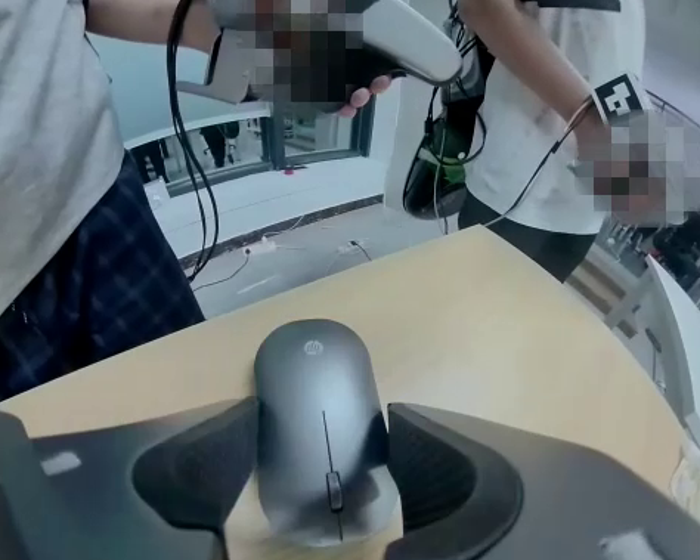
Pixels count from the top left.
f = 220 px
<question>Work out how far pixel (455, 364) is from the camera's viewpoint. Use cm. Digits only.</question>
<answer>13.0</answer>
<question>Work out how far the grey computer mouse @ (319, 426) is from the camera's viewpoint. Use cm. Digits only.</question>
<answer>8.0</answer>
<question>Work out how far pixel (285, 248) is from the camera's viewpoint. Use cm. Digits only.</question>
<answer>146.6</answer>
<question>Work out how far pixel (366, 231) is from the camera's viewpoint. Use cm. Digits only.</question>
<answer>170.4</answer>
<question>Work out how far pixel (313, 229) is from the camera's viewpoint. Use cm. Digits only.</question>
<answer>165.5</answer>
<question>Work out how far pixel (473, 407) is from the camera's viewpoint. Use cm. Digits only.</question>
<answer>11.0</answer>
